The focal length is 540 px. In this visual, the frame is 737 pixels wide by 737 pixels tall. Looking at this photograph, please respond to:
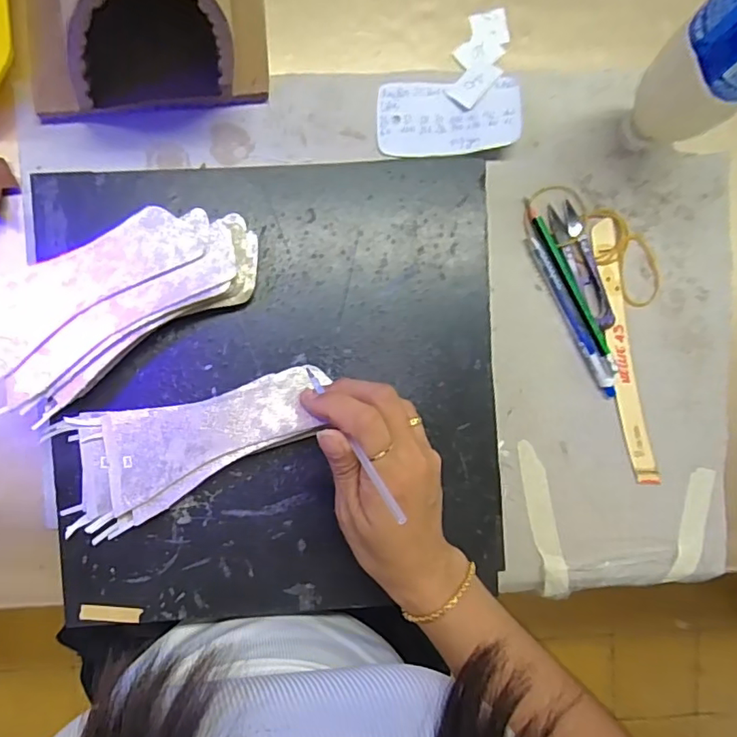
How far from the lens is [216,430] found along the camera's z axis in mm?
336

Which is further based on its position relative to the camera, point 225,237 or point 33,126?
point 33,126

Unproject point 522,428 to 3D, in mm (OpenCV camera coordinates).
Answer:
(115, 51, 444)

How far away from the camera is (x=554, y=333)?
45.3cm

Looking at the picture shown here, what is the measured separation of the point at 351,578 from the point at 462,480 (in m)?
0.10

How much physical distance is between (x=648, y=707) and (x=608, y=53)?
4.304ft

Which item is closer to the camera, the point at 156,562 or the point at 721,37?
the point at 156,562

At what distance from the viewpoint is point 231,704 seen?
0.698ft

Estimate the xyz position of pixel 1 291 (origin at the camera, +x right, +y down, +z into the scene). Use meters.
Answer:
(-0.229, -0.047, 0.313)

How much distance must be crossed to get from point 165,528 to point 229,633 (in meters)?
0.09

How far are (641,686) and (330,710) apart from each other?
1.30 metres

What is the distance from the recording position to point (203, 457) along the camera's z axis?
1.096 feet

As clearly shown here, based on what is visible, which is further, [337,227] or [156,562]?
[337,227]

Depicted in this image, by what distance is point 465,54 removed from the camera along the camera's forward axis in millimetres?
464

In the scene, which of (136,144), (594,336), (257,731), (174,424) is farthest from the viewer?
(594,336)

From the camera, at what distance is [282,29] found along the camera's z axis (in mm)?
436

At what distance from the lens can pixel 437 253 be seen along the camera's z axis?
39.6 centimetres

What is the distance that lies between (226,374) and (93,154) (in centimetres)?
19.8

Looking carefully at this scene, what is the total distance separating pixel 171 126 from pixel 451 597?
0.38 m

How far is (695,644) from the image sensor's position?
4.104 feet

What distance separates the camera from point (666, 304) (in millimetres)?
474

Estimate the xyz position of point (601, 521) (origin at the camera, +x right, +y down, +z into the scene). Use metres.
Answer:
(0.178, 0.125, 0.447)

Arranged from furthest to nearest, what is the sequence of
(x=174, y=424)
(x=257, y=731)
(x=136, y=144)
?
(x=136, y=144) > (x=174, y=424) > (x=257, y=731)
